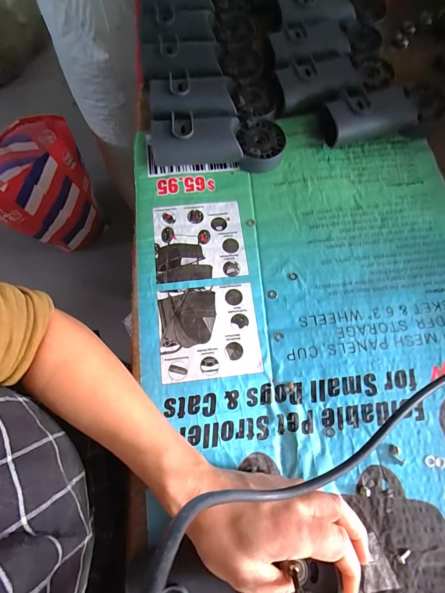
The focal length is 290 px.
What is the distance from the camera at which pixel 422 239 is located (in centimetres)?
34.4

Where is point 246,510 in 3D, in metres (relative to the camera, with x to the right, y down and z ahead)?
(0.018, 0.153, 0.210)

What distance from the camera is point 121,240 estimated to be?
116.3cm

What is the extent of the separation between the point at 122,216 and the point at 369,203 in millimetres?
976

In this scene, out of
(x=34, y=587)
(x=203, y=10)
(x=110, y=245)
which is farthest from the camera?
(x=110, y=245)

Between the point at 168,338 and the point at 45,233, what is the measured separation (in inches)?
36.31

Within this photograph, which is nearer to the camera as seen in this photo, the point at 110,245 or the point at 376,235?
the point at 376,235

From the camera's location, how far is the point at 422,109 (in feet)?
1.201

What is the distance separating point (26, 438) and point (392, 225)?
404mm

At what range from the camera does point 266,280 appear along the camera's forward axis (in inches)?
13.13

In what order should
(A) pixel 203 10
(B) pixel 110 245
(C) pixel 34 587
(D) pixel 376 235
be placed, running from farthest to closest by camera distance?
(B) pixel 110 245 > (A) pixel 203 10 > (D) pixel 376 235 > (C) pixel 34 587

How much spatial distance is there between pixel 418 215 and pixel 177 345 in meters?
0.323

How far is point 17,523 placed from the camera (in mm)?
165

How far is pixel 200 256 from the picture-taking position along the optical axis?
1.114ft

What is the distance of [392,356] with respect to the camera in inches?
11.95

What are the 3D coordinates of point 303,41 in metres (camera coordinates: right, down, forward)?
(0.105, -0.332, 0.382)

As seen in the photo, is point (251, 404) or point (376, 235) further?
point (376, 235)

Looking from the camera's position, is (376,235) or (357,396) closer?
(357,396)

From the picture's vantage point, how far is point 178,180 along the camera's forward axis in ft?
1.218

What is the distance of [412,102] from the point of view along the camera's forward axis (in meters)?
0.369

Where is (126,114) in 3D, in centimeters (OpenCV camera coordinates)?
(-26.2, -49.6, 80.0)

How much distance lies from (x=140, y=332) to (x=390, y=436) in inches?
10.54

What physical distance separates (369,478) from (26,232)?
113.4 cm
